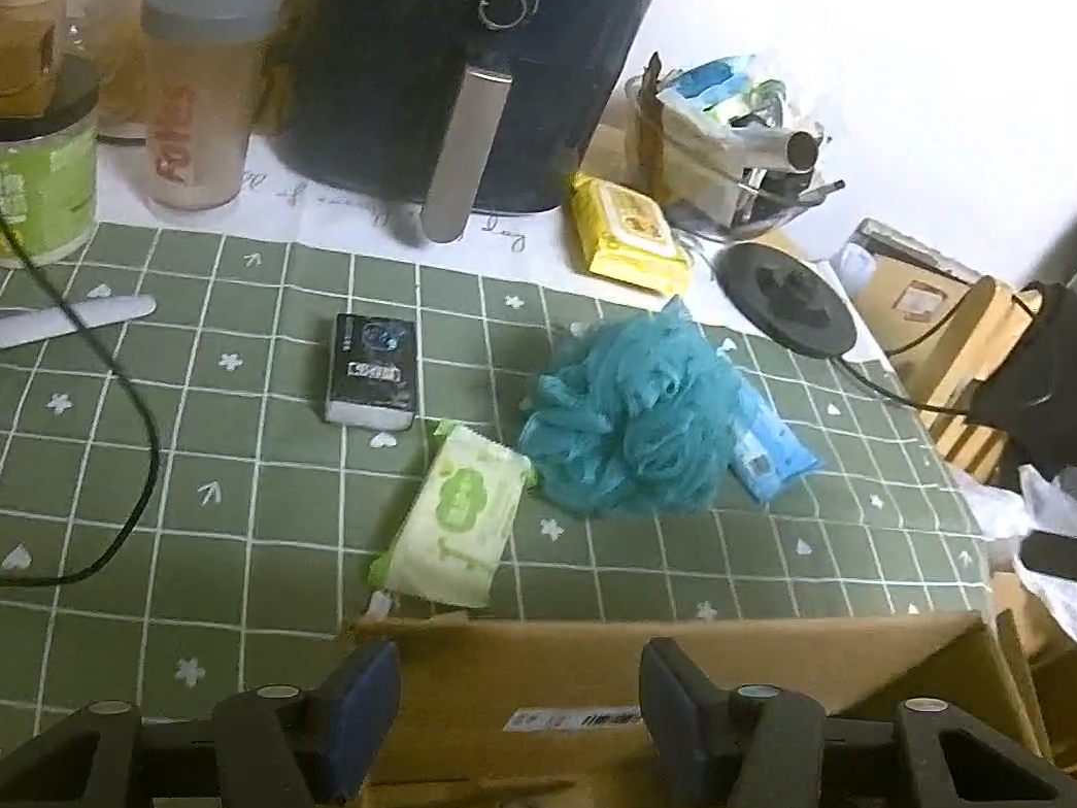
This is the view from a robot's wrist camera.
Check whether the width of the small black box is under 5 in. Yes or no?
Yes
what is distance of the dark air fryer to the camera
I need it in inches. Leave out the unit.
18.2
